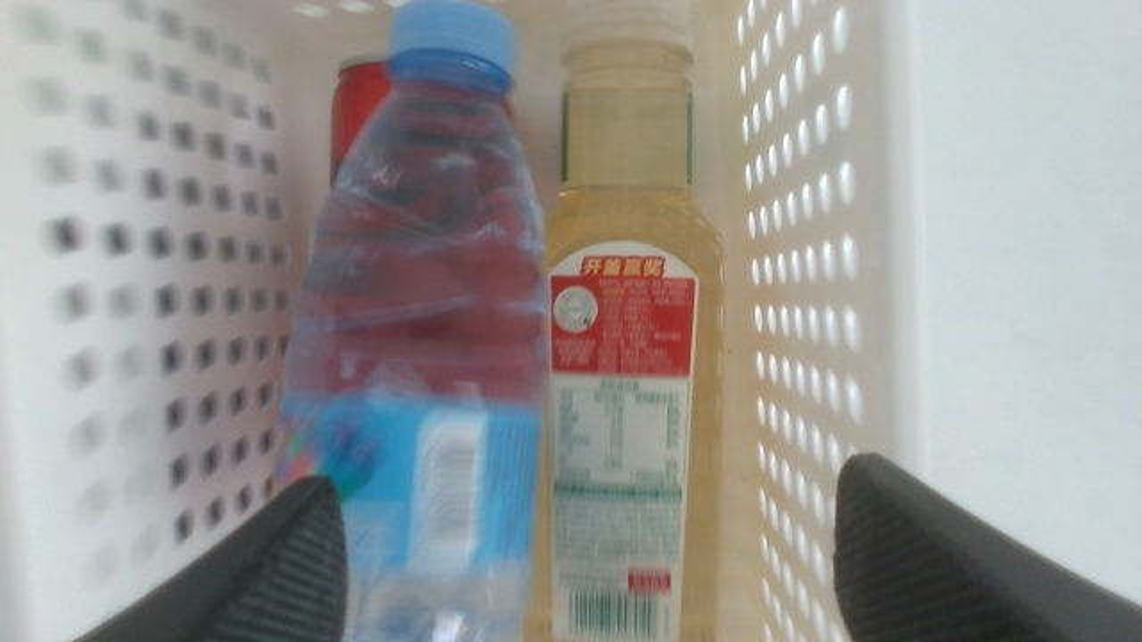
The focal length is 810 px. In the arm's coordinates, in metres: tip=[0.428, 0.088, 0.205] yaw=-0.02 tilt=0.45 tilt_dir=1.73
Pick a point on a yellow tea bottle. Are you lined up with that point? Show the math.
Yellow tea bottle: at (628, 357)
Going straight down, the gripper lands at: (626, 445)
Error right in the picture ≈ 0.002 m
Error up in the picture ≈ 0.024 m
Picture right, in the arm's axes = (cos(yaw), sin(yaw)) = (cos(-0.02), sin(-0.02)) = (1.000, -0.020)
Picture up, in the arm's axes = (-sin(yaw), cos(yaw)) = (0.020, 1.000)
Move = error right * picture right + error up * picture up = 0.002 * (1.000, -0.020) + 0.024 * (0.020, 1.000) = (0.002, 0.024) m
New position = tip + move = (0.428, 0.088) + (0.002, 0.024) = (0.430, 0.112) m
Distance to move = sqrt(0.002^2 + 0.024^2) = 0.024 m
Lined up (within 0.02 m)? 0.024 >= 0.02, so no
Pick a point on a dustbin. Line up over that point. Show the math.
Dustbin: at (812, 268)
Going straight down, the gripper lands at: (626, 445)
Error right in the picture ≈ 0.052 m
Error up in the picture ≈ 0.046 m
Picture right, in the arm's axes = (cos(yaw), sin(yaw)) = (cos(-0.02), sin(-0.02)) = (1.000, -0.020)
Picture up, in the arm's axes = (-sin(yaw), cos(yaw)) = (0.020, 1.000)
Move = error right * picture right + error up * picture up = 0.052 * (1.000, -0.020) + 0.046 * (0.020, 1.000) = (0.053, 0.045) m
New position = tip + move = (0.428, 0.088) + (0.053, 0.045) = (0.481, 0.133) m
Distance to move = sqrt(0.053^2 + 0.045^2) = 0.070 m
Lined up already (within 0.02 m)? 0.070 >= 0.02, so no
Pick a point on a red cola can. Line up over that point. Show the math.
Red cola can: at (366, 107)
Going straight down, the gripper lands at: (626, 445)
Error right in the picture ≈ -0.066 m
Error up in the picture ≈ 0.096 m
Picture right, in the arm's axes = (cos(yaw), sin(yaw)) = (cos(-0.02), sin(-0.02)) = (1.000, -0.020)
Picture up, in the arm's axes = (-sin(yaw), cos(yaw)) = (0.020, 1.000)
Move = error right * picture right + error up * picture up = -0.066 * (1.000, -0.020) + 0.096 * (0.020, 1.000) = (-0.064, 0.097) m
New position = tip + move = (0.428, 0.088) + (-0.064, 0.097) = (0.364, 0.185) m
Distance to move = sqrt((-0.064)^2 + 0.097^2) = 0.116 m
Lined up already (within 0.02 m)? 0.116 >= 0.02, so no
